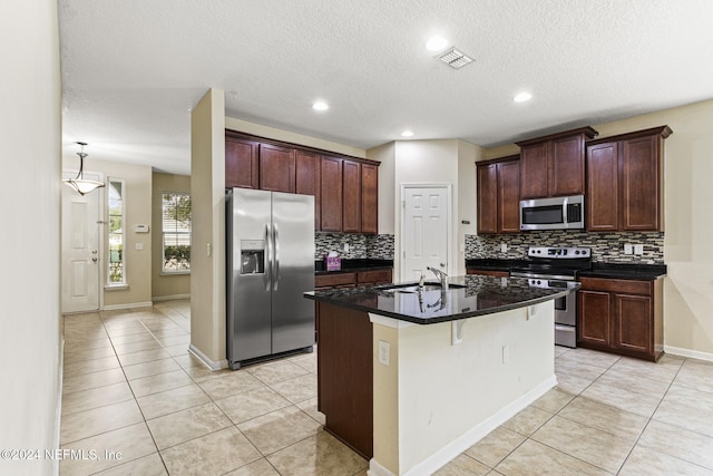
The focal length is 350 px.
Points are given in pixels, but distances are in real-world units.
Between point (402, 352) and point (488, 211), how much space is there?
411 centimetres

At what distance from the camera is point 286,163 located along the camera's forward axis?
446cm

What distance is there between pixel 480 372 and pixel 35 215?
7.72ft

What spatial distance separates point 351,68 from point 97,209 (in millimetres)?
5622

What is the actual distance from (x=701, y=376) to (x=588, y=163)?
244 cm

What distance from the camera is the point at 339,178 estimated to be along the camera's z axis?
199 inches

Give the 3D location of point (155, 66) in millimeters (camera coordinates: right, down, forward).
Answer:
(-1696, -1447, 2988)

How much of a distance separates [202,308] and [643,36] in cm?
443

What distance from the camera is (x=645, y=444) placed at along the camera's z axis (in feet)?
7.23

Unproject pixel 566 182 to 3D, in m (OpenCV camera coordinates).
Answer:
(2.62, -0.70, 4.42)

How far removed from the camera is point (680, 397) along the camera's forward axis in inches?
113

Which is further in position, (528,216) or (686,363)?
(528,216)

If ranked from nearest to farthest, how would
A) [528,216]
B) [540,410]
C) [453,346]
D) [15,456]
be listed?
[15,456] < [453,346] < [540,410] < [528,216]

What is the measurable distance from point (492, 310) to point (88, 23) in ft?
10.4

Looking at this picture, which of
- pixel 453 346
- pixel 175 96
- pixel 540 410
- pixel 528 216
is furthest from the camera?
pixel 528 216

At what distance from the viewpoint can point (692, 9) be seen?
7.42ft

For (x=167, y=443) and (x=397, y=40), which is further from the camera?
(x=397, y=40)

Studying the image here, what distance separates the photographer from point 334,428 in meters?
2.28

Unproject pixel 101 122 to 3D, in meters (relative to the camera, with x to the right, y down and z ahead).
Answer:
(-3.13, -1.42, 4.36)

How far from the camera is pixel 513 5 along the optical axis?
2.23m

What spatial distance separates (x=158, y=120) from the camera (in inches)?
169

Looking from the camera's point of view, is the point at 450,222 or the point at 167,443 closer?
the point at 167,443

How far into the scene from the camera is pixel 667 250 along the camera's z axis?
3934 millimetres
